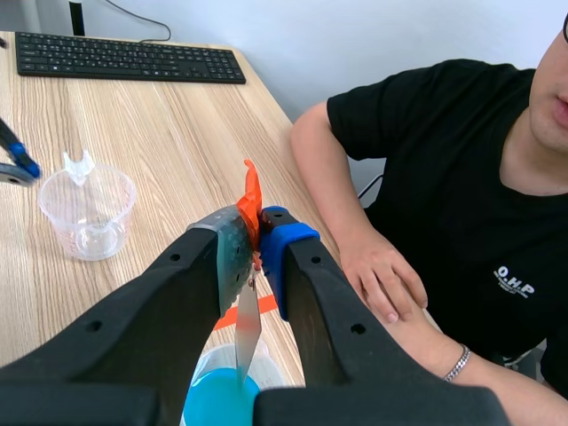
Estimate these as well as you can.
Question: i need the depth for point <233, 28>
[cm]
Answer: 82.9 cm, roughly.

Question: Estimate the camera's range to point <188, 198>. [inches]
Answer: Approximately 20.5 in.

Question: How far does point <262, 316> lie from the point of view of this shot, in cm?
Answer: About 43.6 cm.

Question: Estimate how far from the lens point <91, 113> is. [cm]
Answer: Close to 57.1 cm.

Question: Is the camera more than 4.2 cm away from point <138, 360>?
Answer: yes

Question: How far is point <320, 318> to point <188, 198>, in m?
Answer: They're about 0.479 m apart.

